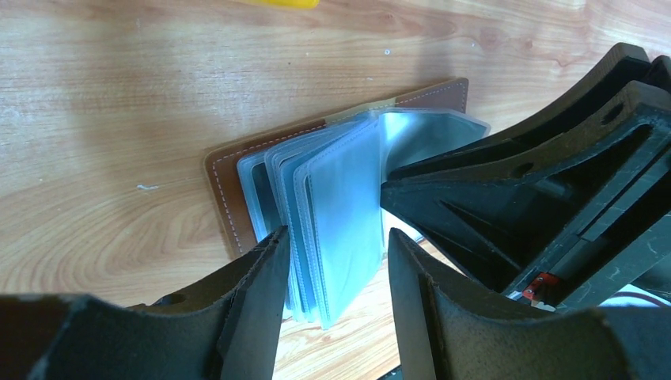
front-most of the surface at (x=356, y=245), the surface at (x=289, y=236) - The surface at (x=289, y=236).
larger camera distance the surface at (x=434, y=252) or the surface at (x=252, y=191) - The surface at (x=434, y=252).
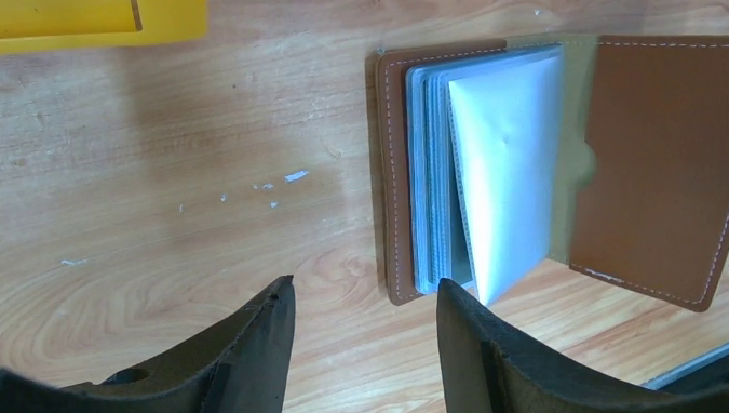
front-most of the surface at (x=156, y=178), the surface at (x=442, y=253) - The surface at (x=156, y=178).
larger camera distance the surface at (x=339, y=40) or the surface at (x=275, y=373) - The surface at (x=339, y=40).
